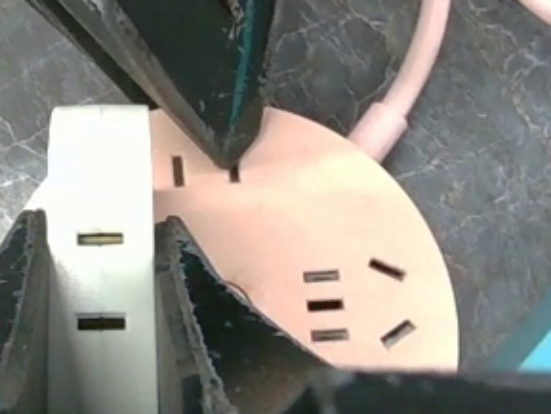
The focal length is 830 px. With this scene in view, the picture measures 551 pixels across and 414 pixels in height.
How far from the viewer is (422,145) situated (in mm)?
225

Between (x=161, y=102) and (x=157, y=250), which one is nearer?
(x=157, y=250)

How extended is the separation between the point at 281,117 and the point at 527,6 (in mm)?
78

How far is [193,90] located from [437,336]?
7.3 cm

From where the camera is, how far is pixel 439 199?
8.74 inches

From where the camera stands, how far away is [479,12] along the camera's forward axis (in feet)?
0.774

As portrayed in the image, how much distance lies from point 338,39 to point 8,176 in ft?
0.324

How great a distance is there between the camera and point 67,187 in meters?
0.125

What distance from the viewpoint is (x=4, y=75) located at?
0.226 meters

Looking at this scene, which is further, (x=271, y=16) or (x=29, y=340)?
(x=271, y=16)

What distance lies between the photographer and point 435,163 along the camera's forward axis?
0.224 metres

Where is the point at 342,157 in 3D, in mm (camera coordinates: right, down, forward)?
(14, -12, 193)

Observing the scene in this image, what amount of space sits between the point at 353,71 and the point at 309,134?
44mm

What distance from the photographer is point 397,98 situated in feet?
0.701

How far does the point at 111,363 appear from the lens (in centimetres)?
11.9

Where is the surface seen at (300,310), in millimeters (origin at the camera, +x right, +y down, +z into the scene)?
(4, 22, 184)

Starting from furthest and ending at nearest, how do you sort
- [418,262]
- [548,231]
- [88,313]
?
1. [548,231]
2. [418,262]
3. [88,313]
